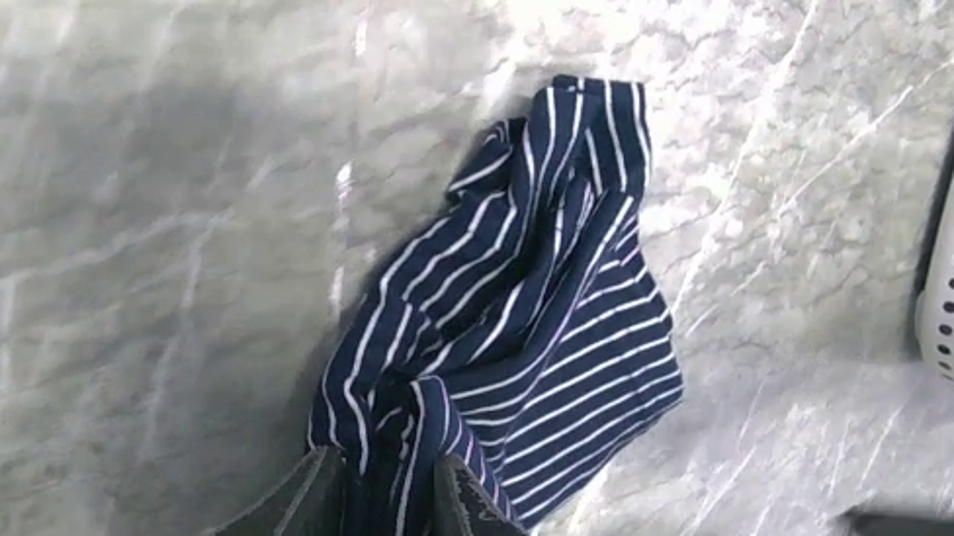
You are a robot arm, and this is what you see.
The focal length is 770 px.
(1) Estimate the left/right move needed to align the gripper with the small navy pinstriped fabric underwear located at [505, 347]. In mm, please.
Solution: From here, 26 mm to the right.
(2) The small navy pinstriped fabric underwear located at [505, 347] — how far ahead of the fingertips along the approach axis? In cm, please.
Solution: Close to 4 cm.
